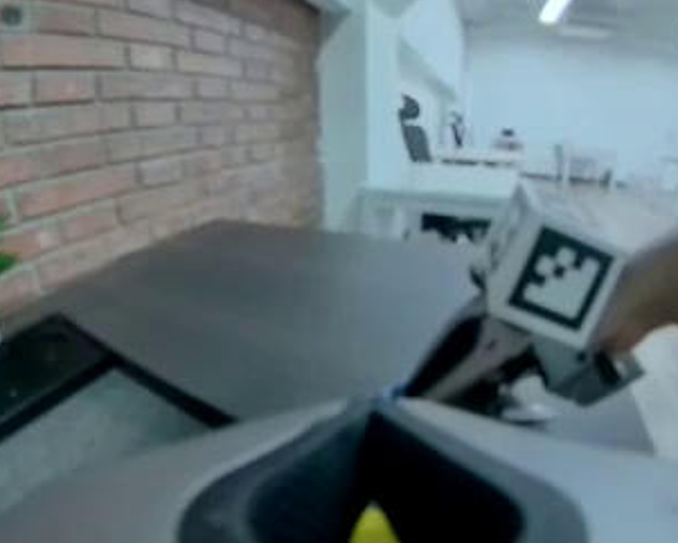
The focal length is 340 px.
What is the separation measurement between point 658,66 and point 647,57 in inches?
10.34

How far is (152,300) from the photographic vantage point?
0.467 metres

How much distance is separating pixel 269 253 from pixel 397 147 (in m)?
1.164

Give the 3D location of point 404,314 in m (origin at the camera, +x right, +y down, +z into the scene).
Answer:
(0.082, 0.055, 0.423)

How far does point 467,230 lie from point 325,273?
74.35 inches

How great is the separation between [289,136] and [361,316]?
2.929 ft

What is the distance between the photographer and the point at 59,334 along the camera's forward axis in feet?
0.831

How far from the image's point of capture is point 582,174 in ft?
15.932

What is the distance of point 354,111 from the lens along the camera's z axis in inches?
48.54

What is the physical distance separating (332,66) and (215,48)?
1.966 ft

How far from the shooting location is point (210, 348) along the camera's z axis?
37.1 centimetres

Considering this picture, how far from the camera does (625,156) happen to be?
4.541 meters

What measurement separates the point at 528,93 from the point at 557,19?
1429 millimetres

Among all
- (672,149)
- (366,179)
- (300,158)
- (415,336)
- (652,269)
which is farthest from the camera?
(672,149)

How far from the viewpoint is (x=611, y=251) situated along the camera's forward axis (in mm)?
155

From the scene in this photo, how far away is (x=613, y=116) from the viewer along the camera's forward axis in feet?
14.409

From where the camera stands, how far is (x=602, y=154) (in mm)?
4538

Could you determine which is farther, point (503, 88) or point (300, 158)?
point (503, 88)

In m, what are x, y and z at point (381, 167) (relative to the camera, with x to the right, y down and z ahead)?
(0.184, -0.453, 1.419)

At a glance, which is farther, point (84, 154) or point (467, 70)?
point (467, 70)

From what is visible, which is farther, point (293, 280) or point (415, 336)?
point (293, 280)

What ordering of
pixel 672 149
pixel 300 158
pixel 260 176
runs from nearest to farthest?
pixel 260 176, pixel 300 158, pixel 672 149

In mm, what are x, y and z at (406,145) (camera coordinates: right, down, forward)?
(420, -793, 1996)
